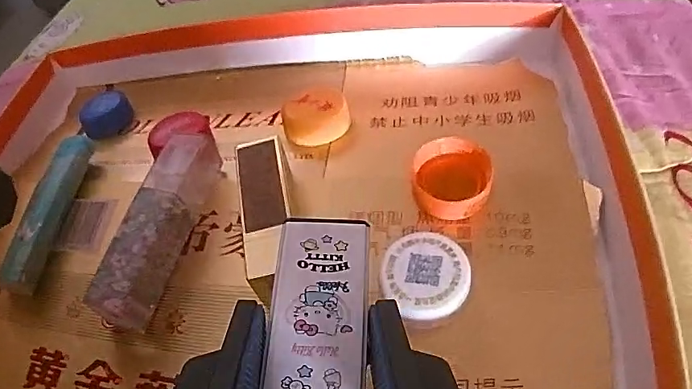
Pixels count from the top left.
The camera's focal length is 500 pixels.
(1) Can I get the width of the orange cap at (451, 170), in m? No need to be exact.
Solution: 0.03 m.
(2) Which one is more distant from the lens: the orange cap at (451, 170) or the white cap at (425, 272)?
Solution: The orange cap.
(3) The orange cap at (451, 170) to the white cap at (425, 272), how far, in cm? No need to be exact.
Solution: 5 cm.
